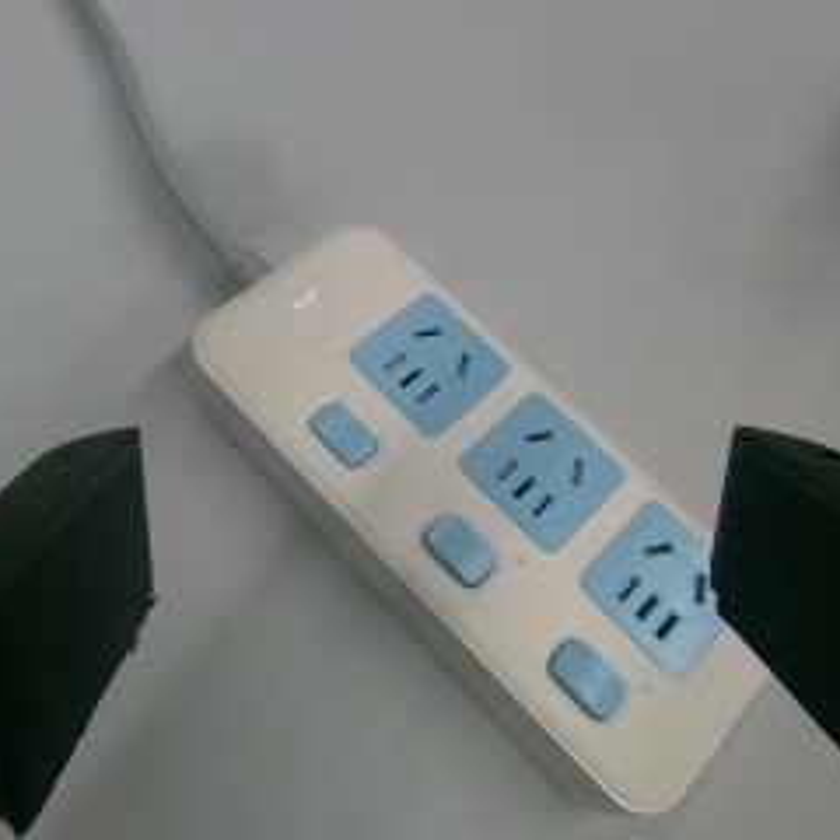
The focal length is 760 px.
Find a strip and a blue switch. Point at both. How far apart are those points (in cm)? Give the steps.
Strip: pixel (481, 502), depth ~ 19.4 cm
Blue switch: pixel (456, 547), depth ~ 18.6 cm
Offset across the image ~ 1.3 cm
Depth offset = 19.4 - 18.6 = 0.8 cm
Straight-line distance = sqrt(offset across the image**2 + depth offset**2) = sqrt(1.3**2 + 0.8**2) = 1.5 cm
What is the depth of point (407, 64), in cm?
30.1
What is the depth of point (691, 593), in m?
0.189
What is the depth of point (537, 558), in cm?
18.9
